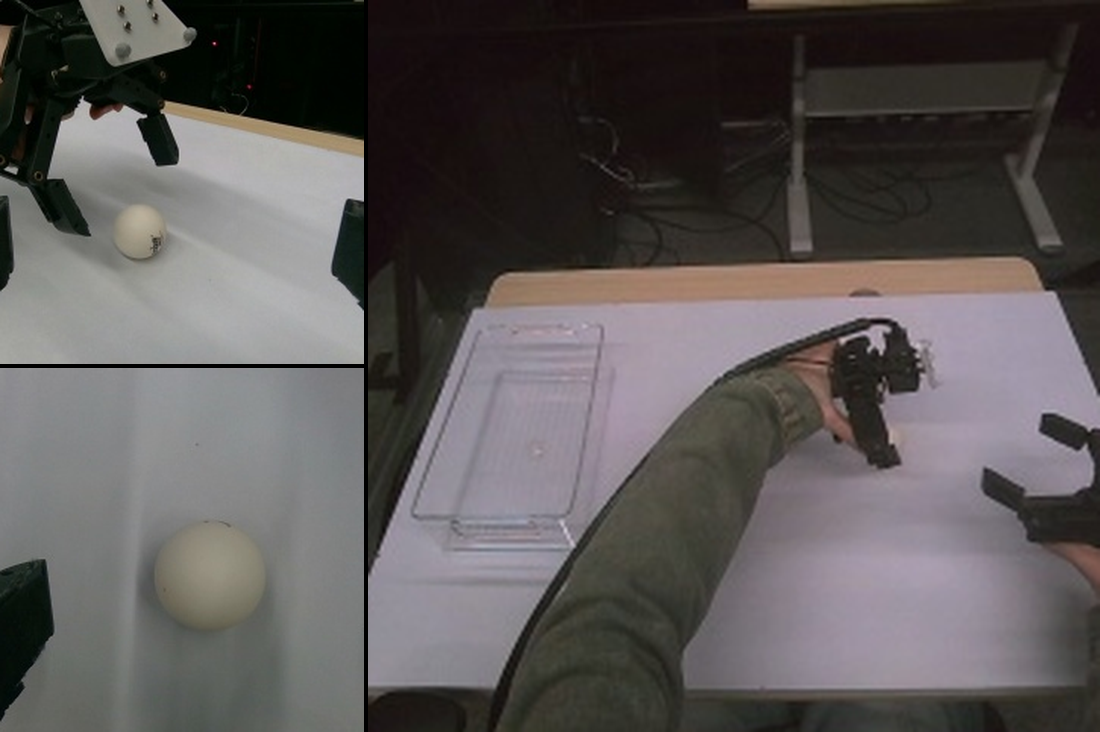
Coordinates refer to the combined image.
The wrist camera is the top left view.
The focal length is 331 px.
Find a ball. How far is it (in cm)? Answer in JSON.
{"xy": [141, 231], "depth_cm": 22.9}
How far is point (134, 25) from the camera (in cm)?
15.6
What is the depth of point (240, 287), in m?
0.22
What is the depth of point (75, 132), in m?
0.47
